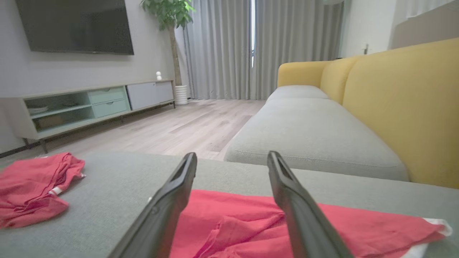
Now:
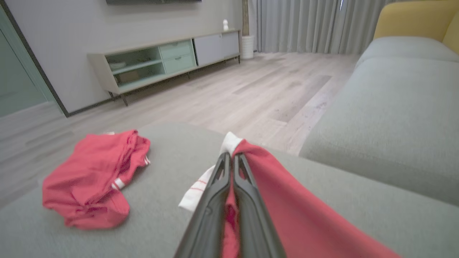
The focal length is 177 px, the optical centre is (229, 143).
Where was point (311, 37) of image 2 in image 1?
[234, 87]
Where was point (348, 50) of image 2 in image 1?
[263, 97]
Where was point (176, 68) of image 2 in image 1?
[108, 112]
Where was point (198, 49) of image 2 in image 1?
[131, 95]
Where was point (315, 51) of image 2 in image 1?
[239, 98]
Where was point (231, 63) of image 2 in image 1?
[167, 108]
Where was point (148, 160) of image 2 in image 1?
[84, 174]
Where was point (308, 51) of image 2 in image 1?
[234, 98]
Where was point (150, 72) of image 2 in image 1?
[76, 117]
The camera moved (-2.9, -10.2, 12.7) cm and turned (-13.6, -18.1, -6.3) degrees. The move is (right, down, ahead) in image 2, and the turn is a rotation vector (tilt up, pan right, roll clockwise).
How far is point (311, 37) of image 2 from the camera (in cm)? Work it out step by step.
In image 1: (234, 87)
Lens distortion: small
With the camera's turn undone = (234, 87) rotated by (13.6, 18.1, 6.3) degrees = (307, 34)
Parallax in x = 307 - 311 = -4 px, too small to triangulate
Depth ~ 296.9 cm
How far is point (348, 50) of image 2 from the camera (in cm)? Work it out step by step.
In image 1: (263, 97)
Lens distortion: small
With the camera's turn undone = (263, 97) rotated by (13.6, 18.1, 6.3) degrees = (344, 47)
Parallax in x = 344 - 348 = -4 px, too small to triangulate
Depth ~ 273.8 cm
